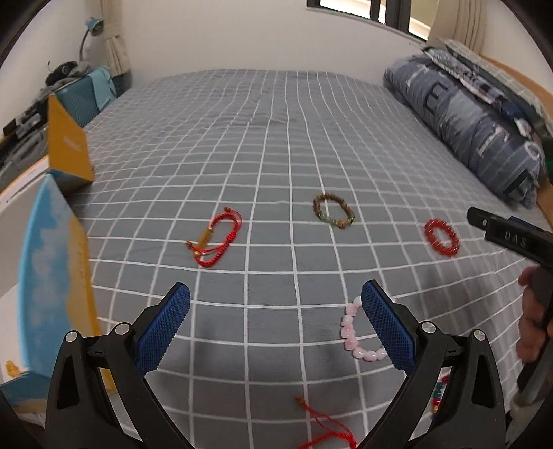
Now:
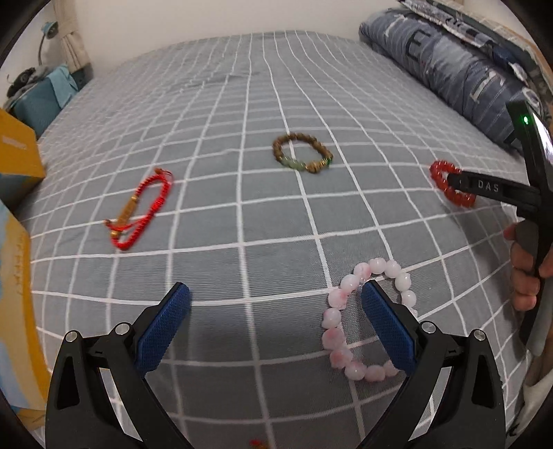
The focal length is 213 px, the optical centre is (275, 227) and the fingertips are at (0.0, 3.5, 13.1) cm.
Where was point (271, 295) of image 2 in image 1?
[313, 305]
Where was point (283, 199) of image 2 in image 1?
[321, 246]
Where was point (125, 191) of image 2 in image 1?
[198, 220]
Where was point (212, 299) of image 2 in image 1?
[277, 305]
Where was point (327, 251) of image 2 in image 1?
[347, 282]
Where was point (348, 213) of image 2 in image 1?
[361, 259]
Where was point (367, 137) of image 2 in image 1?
[381, 200]
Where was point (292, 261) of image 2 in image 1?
[326, 286]
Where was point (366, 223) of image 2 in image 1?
[372, 266]
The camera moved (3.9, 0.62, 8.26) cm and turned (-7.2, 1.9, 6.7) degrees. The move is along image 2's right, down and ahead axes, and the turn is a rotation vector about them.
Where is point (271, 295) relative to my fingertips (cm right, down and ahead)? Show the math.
In image 1: (313, 305)
Lens distortion: too large to triangulate
Depth by eye ~ 11.8 cm
Right of the camera = (x - centre x) * depth / focal length = (271 - 275) * 11.8 / 213 = -0.2 cm
Down from the camera = (y - centre y) * depth / focal length = (295 - 227) * 11.8 / 213 = 3.8 cm
Offset = (right, down, depth) - fingertips = (-0.2, 3.8, 11.8) - (0.0, 3.5, 13.1) = (-0.2, 0.3, -1.3) cm
Between the fingers? yes
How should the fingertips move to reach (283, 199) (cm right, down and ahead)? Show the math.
In image 1: (321, 246)
Lens distortion: small
Corrected for the turn = (321, 246) rotated by (7.2, -1.9, -6.7) degrees = (314, 214)
Parallax in x = 314 - 283 = 31 px
Pixels from centre = 314 - 275 = 39 px
Depth = (focal length * move right - pixels from centre * move ahead) / parallax = (213 * 3.9 - 39 * 8.26) / 31 = (830.7 - 322.14) / 31 = 508.56 / 31 = 16.4 cm
Right of the camera = (x - centre x) * depth / focal length = (283 - 275) * 16.4 / 213 = 0.6 cm
Down from the camera = (y - centre y) * depth / focal length = (199 - 227) * 16.4 / 213 = -2.2 cm
Offset = (right, down, depth) - fingertips = (0.6, -2.2, 16.4) - (0.0, 3.5, 13.1) = (0.6, -5.7, 3.3) cm
Between the fingers? no
